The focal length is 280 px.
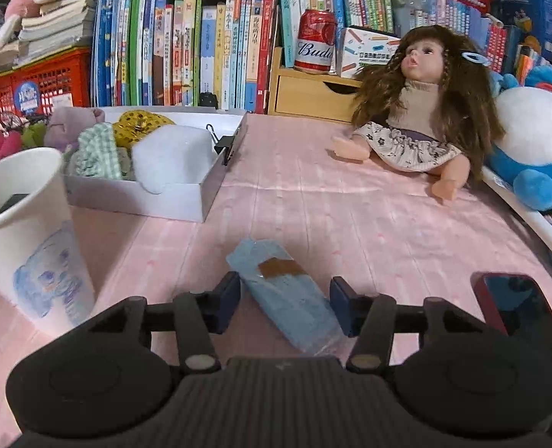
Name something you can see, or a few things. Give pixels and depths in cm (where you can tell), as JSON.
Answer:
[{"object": "light blue packet", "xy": [288, 293]}, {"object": "white foam block", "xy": [169, 160], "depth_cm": 21.1}, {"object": "doll", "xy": [421, 121], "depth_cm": 32.4}, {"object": "phone", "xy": [525, 312]}, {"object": "white box", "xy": [196, 194], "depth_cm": 20.5}]

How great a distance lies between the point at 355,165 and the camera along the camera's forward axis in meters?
0.339

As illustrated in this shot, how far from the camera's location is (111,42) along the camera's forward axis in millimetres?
387

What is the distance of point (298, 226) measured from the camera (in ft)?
0.766

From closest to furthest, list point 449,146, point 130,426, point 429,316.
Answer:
point 130,426, point 429,316, point 449,146

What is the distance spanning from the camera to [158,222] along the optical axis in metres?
0.216

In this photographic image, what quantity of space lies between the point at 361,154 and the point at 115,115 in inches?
14.84

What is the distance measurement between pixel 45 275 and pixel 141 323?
0.077 meters

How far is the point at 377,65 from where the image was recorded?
0.397 meters

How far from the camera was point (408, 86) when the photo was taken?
1.088ft

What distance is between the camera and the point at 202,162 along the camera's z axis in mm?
230

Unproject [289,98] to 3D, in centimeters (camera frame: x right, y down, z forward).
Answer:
(2.3, -22.2, 47.2)

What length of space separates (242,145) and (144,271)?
231mm

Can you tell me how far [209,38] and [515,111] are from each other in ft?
1.693

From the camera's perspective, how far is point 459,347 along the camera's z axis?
0.054 metres

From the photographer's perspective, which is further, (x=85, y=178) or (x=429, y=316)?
(x=85, y=178)

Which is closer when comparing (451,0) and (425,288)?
(425,288)

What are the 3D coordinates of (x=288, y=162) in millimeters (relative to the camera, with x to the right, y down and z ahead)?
(14, -72, 329)
